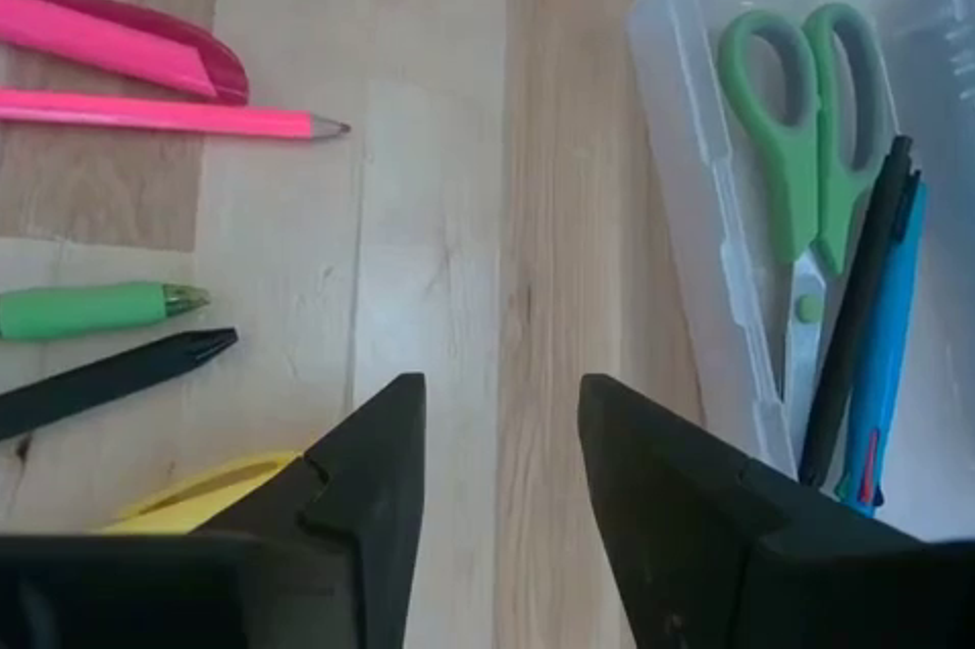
Q: Left or right of the gripper: the green-handled scissors?
A: right
Q: how much to nudge the hand left or right for the blue pen at pixel (874, 403)
No need to be exact. Say it as you would aloud.
A: right by fourteen centimetres
Q: The green pen at pixel (70, 311): left or right of the hand?
A: left
Q: What's the approach-axis offset to the green pen at pixel (70, 311) from the fingertips? No need to be exact. Say it as you would aloud.
A: four centimetres
Q: How much approach distance remains between the fingertips and the blue pen at pixel (874, 403)? No need to be exact. Say it as you would aloud.
A: eleven centimetres
Q: Moving forward 32 centimetres along where it's aimed, does the hand stay short of the green-handled scissors?
A: no
